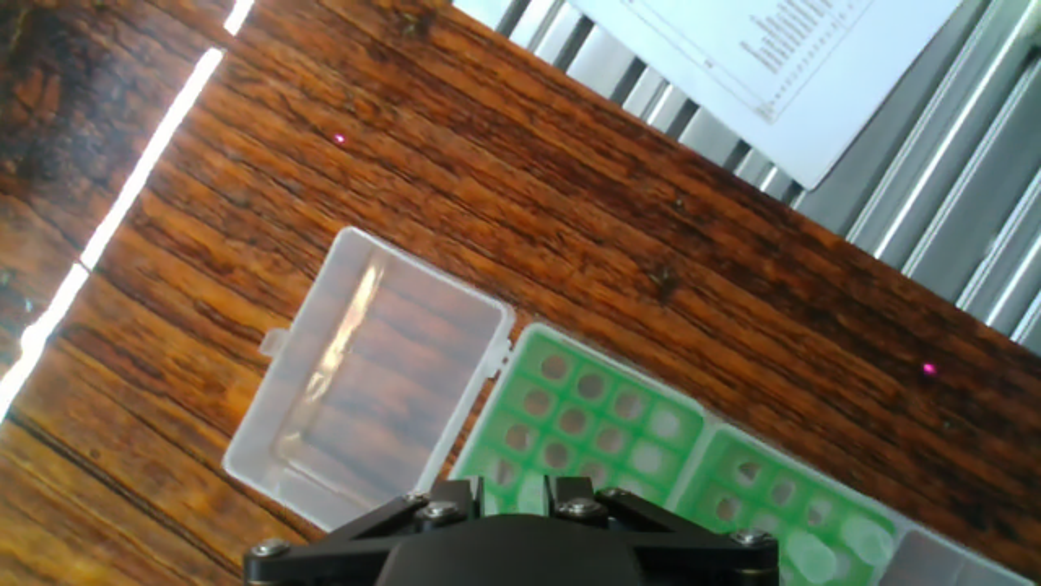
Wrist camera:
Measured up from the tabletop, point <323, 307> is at 0.102 meters.
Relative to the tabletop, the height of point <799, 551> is 0.141 meters.
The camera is 0.446 meters above the tabletop.
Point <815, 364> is 0.000 meters above the tabletop.
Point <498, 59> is 0.000 meters above the tabletop.
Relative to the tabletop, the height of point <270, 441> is 0.093 meters.
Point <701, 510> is 0.139 meters above the tabletop.
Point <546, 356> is 0.134 meters above the tabletop.
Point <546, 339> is 0.134 meters above the tabletop.
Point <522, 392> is 0.135 meters above the tabletop.
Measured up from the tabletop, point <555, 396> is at 0.135 meters.
